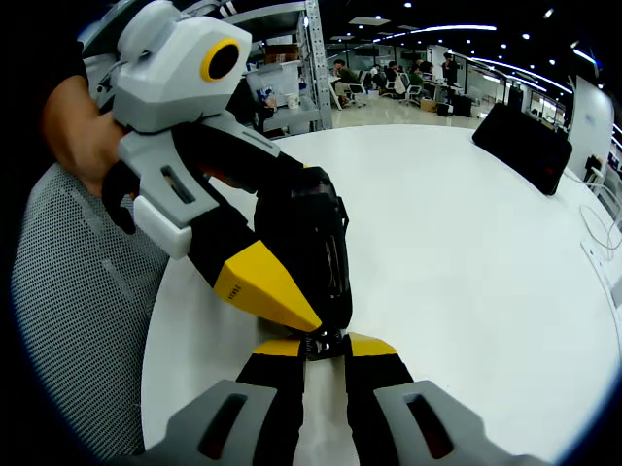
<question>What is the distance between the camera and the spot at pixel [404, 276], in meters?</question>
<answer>About 0.146m.</answer>
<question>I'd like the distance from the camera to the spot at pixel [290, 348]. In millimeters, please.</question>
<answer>Somewhere near 86mm.</answer>
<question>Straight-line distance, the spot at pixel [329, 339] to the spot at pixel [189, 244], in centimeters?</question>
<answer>Close to 9.0cm.</answer>
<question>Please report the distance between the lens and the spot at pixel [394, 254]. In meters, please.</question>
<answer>Approximately 0.161m.</answer>
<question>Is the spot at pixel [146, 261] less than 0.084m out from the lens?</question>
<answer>no</answer>
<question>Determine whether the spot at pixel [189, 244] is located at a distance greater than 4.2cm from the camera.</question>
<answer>yes</answer>
